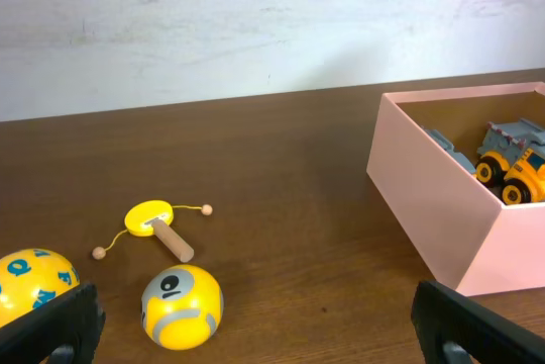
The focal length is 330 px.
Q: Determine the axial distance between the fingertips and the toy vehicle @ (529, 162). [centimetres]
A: Approx. 23.1 centimetres.
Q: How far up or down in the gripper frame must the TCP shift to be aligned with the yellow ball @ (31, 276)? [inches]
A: Down: 3.3 inches.
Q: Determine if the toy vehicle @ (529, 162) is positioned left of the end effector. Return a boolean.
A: False
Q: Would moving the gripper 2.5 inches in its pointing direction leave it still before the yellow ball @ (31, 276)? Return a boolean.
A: True
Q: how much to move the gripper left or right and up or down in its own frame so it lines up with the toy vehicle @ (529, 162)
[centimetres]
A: Right: 26.9 centimetres, down: 5.2 centimetres.
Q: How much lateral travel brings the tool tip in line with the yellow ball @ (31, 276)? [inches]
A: Left: 6.2 inches.
